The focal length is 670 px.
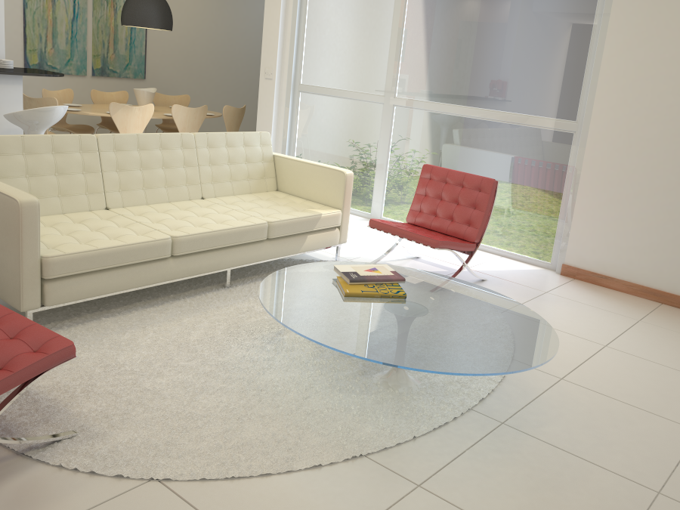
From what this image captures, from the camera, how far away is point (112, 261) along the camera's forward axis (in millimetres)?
3720

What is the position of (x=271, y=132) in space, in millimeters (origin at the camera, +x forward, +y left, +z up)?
(7488, 768, 1377)

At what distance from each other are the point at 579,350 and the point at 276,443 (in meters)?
2.15

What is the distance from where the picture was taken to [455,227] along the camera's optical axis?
5.13m

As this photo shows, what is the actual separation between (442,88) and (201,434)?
435 cm

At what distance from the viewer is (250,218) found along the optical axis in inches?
182

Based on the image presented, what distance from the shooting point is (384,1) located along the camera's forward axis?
643 cm

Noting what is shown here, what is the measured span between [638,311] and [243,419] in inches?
129

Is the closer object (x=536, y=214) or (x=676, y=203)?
(x=676, y=203)

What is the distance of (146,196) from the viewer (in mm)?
4664

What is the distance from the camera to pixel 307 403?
3123mm

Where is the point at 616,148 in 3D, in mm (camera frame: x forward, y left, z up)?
(5174, -2169, 836)

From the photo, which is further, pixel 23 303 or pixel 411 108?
pixel 411 108

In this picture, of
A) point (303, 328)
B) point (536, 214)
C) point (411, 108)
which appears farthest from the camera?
point (411, 108)

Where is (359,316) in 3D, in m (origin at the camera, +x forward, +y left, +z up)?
(3.15, -0.09, -0.29)

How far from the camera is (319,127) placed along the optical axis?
7.22 metres

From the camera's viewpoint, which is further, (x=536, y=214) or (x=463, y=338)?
(x=536, y=214)

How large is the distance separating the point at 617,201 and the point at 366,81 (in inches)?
109

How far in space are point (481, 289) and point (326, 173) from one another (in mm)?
1943

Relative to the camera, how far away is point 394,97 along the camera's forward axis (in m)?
6.52

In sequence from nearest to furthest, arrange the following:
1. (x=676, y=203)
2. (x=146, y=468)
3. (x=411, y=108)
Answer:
(x=146, y=468), (x=676, y=203), (x=411, y=108)

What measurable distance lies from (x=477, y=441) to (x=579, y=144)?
127 inches

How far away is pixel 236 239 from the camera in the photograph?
4392 millimetres
